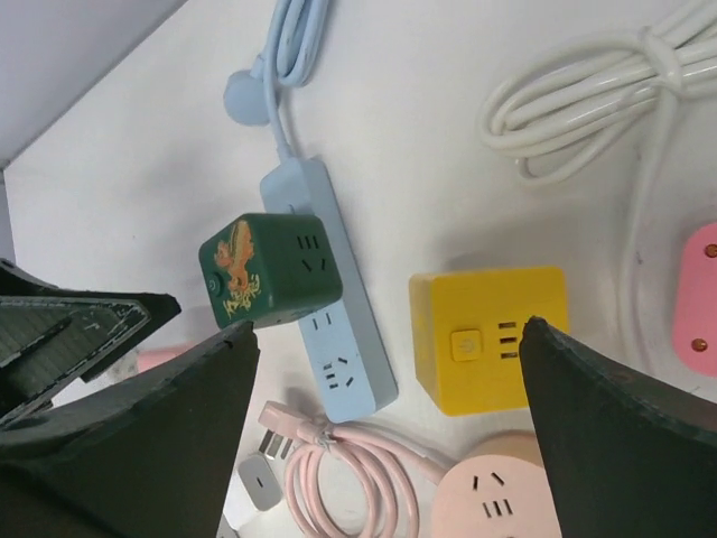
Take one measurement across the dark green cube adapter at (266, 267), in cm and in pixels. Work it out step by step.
Physical size ≈ 7.4 cm
Endpoints: (206, 284), (331, 250)
Size in pixels = √((331 − 206)² + (284 − 250)²) = 130 px
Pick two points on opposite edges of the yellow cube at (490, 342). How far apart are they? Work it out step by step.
Physical size ≈ 6.0 cm
Endpoints: (486, 271), (495, 410)
Size in pixels = √((495 − 486)² + (410 − 271)²) = 139 px
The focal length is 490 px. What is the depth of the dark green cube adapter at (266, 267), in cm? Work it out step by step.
Depth = focal length × physical size ÷ size in pixels = 490 × 7.4 ÷ 130 = 27.9 cm
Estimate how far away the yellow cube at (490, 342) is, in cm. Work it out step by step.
Depth = focal length × physical size ÷ size in pixels = 490 × 6.0 ÷ 139 = 21.2 cm
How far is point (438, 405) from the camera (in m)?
0.210
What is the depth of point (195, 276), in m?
0.440
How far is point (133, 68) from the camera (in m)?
0.487
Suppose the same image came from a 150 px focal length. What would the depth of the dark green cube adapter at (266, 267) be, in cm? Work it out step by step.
Depth = focal length × physical size ÷ size in pixels = 150 × 7.4 ÷ 130 = 8.5 cm
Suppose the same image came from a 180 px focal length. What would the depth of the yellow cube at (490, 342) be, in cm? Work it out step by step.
Depth = focal length × physical size ÷ size in pixels = 180 × 6.0 ÷ 139 = 7.8 cm
